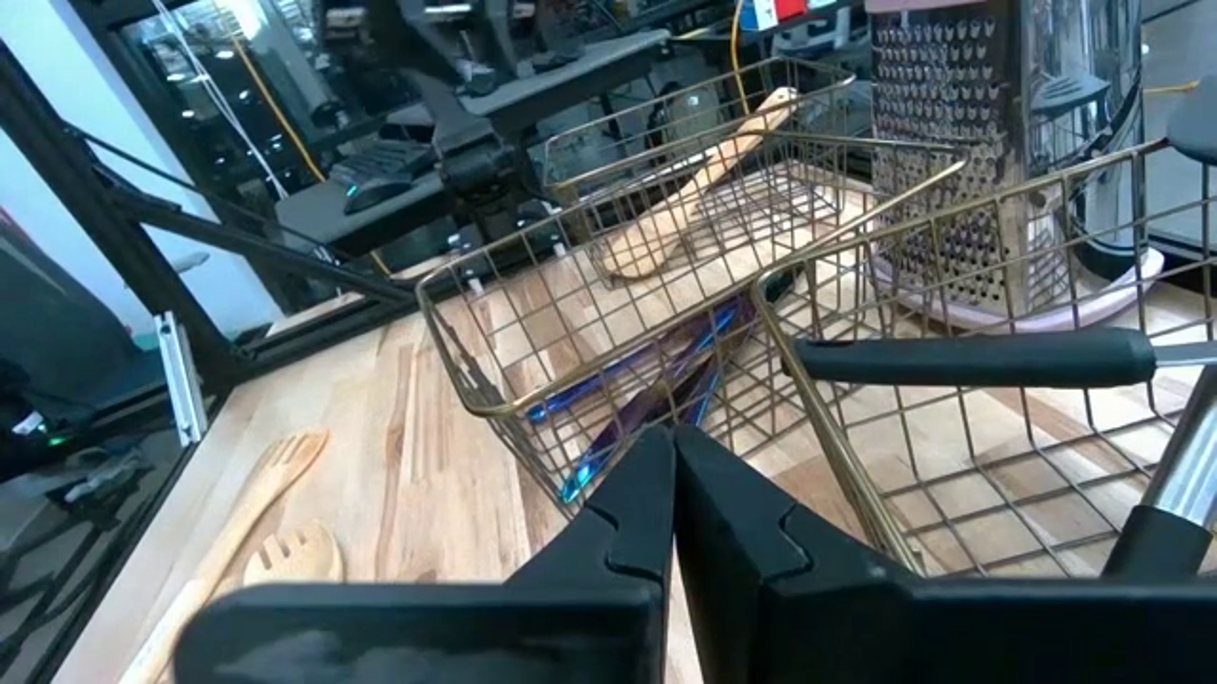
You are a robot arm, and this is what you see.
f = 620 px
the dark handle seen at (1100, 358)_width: 1.7cm
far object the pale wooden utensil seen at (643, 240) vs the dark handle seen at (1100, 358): the pale wooden utensil
